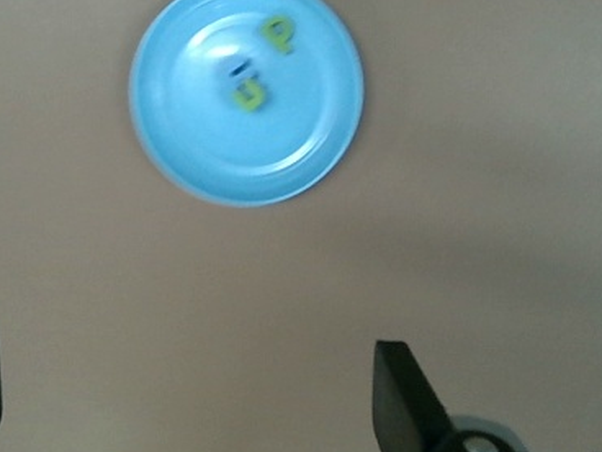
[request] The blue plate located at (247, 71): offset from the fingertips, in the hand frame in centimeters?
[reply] right: 2.9 centimeters, up: 8.4 centimeters, forward: 40.4 centimeters
